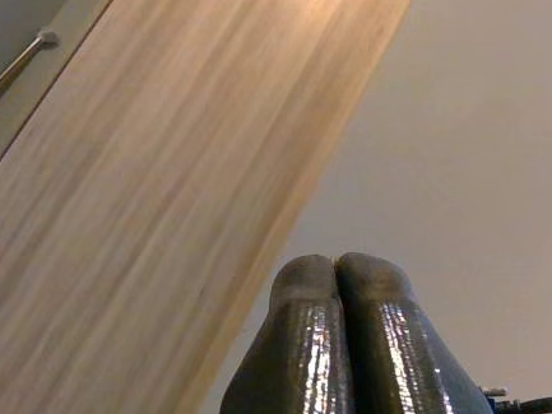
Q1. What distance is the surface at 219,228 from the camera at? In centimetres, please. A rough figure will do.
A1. About 87cm.

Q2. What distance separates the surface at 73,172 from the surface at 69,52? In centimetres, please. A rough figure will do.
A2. About 23cm.

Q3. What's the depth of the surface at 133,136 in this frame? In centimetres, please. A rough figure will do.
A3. About 90cm.

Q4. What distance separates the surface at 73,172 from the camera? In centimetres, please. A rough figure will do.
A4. About 88cm.

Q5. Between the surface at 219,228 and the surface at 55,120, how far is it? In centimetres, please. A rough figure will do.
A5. About 34cm.

